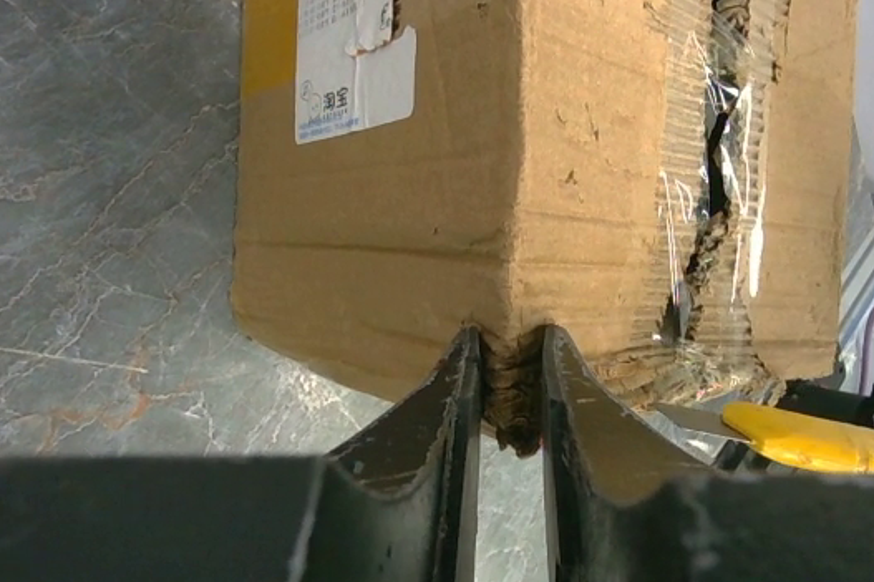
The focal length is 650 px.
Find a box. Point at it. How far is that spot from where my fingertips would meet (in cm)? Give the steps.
Where the fingertips would meet: pixel (510, 345), depth ≈ 14.9 cm
Box: pixel (508, 14), depth ≈ 13.1 cm
Forward = object depth − fingertip depth = 13.1 − 14.9 = -1.8 cm
Right of the fingertips ≈ 0.0 cm
Down from the fingertips ≈ -6.9 cm
Straight-line distance = √(forward² + right² + down²) = √((-1.8)² + 0.0² + (-6.9)²) = 7.1 cm
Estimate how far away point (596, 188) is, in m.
0.147
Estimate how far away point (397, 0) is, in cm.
16.3
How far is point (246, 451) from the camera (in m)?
0.265
